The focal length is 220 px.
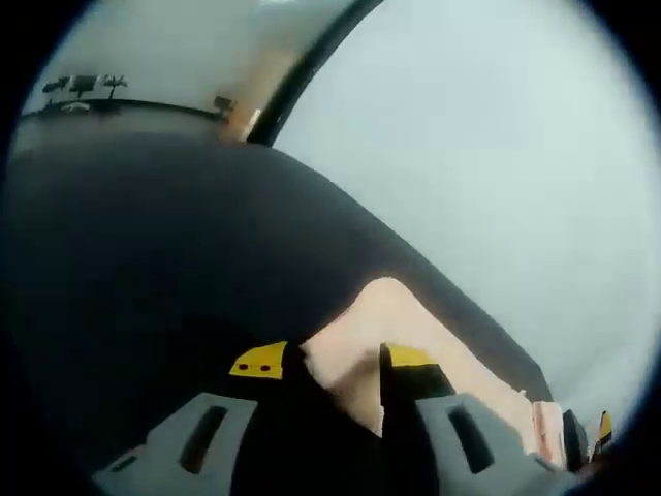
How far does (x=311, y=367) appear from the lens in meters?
0.109

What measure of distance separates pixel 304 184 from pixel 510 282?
0.576 m

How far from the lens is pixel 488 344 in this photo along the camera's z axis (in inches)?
11.97

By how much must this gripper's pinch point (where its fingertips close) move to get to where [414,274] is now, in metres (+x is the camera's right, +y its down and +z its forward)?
(0.138, -0.005, 0.236)

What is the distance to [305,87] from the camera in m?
0.497

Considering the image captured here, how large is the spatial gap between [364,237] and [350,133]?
31.2cm

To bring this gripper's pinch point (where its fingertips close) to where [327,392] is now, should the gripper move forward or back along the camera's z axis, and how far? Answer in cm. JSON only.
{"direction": "back", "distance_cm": 2.3}

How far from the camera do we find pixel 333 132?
0.521 metres

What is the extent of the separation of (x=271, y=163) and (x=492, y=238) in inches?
21.34

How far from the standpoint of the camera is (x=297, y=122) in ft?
1.780

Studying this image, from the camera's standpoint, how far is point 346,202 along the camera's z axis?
0.486 metres

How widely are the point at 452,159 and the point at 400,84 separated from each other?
0.773 ft

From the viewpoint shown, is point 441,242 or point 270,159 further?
point 441,242

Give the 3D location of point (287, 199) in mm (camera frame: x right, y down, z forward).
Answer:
(-68, -68, 300)

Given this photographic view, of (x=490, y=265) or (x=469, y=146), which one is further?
(x=490, y=265)

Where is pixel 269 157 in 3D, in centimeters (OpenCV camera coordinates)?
(-14.5, -19.6, 43.2)

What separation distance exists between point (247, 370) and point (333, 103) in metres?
0.607

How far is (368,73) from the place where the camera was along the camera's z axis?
17.36 inches

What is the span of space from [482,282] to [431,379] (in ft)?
1.776

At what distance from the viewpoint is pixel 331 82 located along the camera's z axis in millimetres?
478

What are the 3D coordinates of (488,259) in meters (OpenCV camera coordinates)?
(0.388, 0.030, 0.463)

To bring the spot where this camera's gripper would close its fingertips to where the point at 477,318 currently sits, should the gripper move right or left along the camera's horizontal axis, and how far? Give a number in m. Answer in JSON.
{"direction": "right", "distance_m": 0.309}

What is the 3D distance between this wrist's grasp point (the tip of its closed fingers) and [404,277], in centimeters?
22.3

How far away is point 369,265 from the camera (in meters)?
0.279
